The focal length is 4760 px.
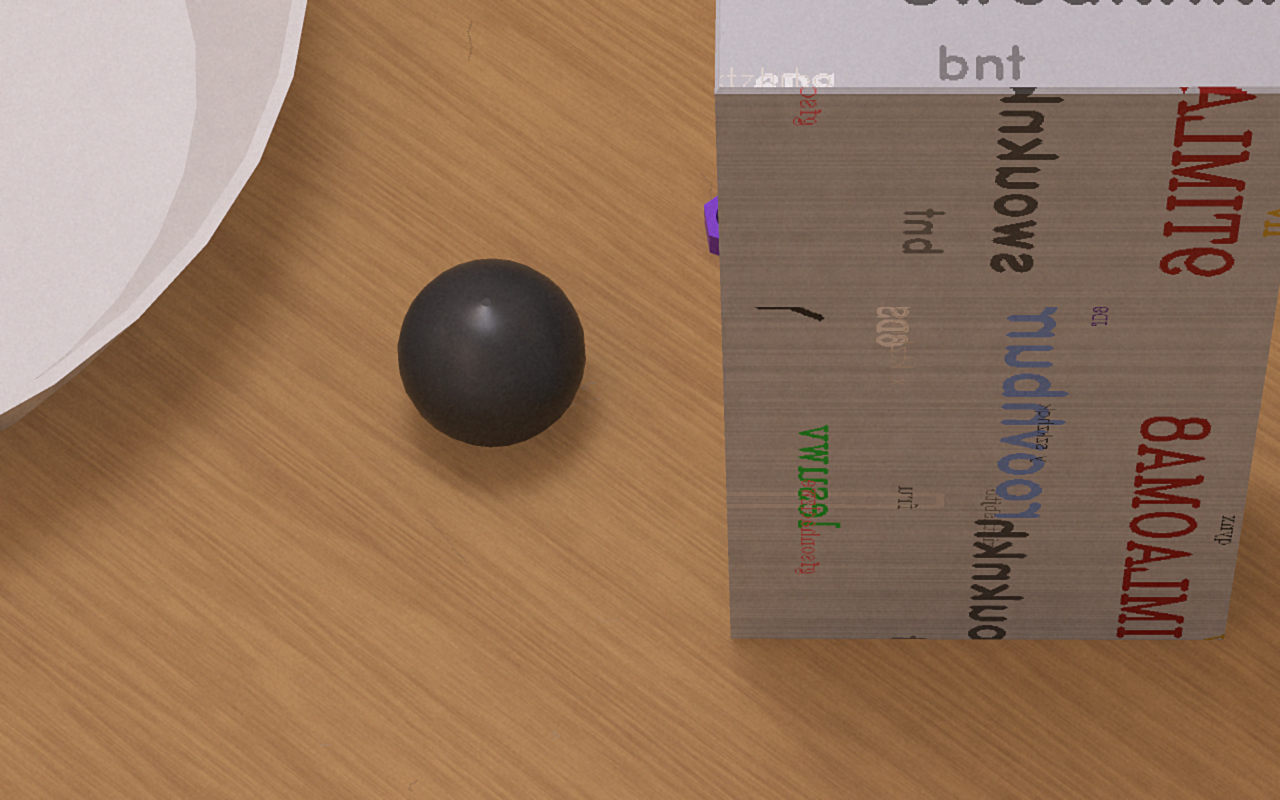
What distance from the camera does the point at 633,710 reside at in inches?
35.93

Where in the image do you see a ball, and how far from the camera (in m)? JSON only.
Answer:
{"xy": [491, 352], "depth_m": 0.915}

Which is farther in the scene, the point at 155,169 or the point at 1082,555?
the point at 155,169

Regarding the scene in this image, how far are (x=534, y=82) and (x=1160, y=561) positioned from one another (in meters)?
0.183

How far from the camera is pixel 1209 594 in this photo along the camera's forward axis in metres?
0.900

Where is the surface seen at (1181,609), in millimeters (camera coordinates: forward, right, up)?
(906, 103, -40)

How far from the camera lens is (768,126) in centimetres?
77.0

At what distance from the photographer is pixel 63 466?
0.945 meters

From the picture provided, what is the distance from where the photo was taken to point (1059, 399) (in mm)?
841

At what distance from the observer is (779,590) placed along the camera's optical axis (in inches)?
35.52

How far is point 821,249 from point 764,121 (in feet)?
0.128

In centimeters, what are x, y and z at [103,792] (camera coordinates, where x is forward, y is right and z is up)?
(90.7, -10.2, -7.5)

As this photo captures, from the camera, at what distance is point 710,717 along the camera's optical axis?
91.1cm

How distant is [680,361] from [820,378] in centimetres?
11.9

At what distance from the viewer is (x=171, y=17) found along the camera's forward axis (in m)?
0.996

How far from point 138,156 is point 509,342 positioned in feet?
0.351

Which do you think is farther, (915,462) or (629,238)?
(629,238)

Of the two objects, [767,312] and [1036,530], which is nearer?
[767,312]
